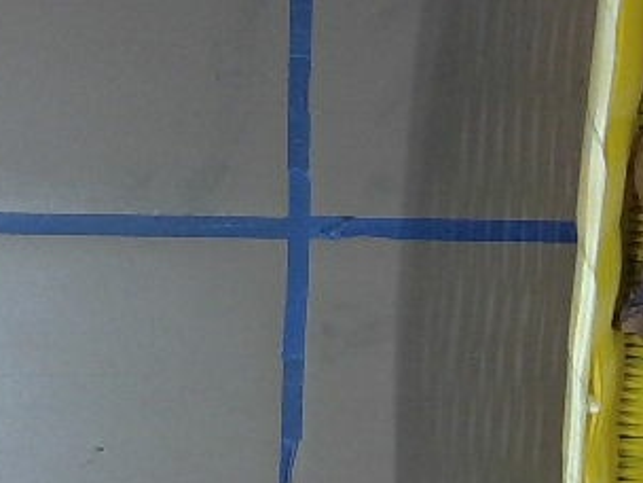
Can you tell if point column 415, row 92 is more than 22 cm away from the camera?
Yep
Is the camera more than 24 cm away from point column 100, row 352?
Yep
What's the length of the vector from point column 100, row 352 to point column 333, row 24? A rough figure will do. Tell me briefly.
Going straight from point column 100, row 352 to point column 333, row 24 covers 18 cm.
Say how far point column 415, row 92 is from point column 9, row 215. A rough figure will do. Tell me briefly.
Point column 415, row 92 and point column 9, row 215 sit about 19 cm from each other.
